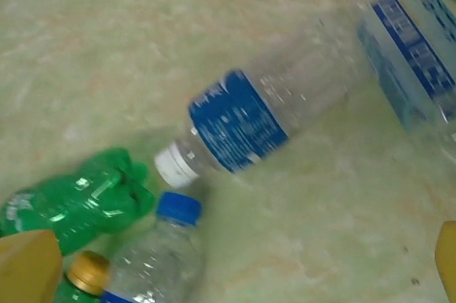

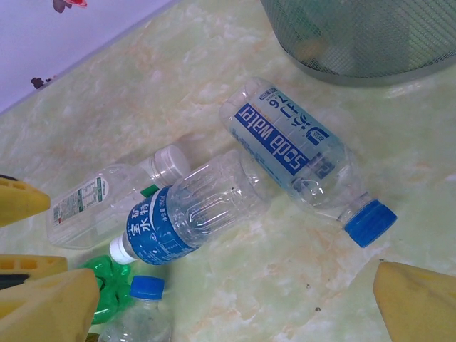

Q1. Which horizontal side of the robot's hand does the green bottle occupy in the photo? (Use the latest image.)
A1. left

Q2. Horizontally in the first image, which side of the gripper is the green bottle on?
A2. left

